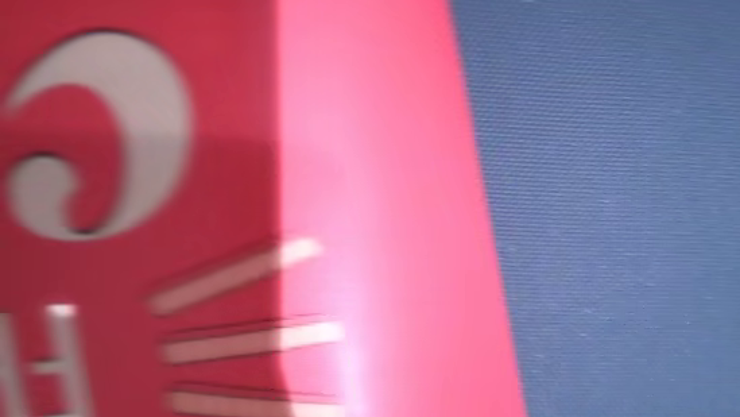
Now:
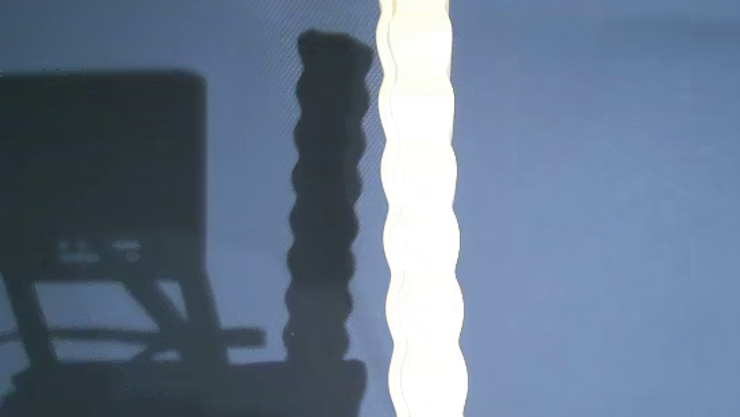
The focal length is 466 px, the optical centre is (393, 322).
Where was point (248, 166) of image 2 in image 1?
out of view
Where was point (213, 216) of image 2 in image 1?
out of view
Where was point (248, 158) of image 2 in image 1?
out of view
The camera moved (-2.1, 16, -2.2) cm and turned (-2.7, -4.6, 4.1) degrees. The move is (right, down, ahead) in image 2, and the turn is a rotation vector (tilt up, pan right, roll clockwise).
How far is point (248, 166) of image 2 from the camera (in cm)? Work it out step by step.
In image 1: out of view, so can't triangulate
Depth ≈ 15.6 cm
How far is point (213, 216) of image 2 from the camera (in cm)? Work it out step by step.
In image 1: out of view, so can't triangulate
Depth ≈ 15.7 cm
